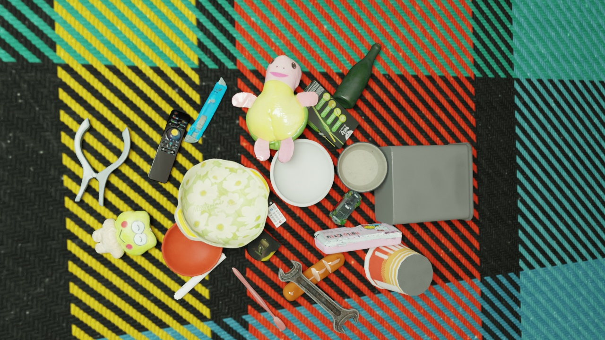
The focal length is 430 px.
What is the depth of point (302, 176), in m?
0.952
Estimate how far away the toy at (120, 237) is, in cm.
85.1
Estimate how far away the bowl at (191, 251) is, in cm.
89.9
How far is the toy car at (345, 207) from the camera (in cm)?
101.4
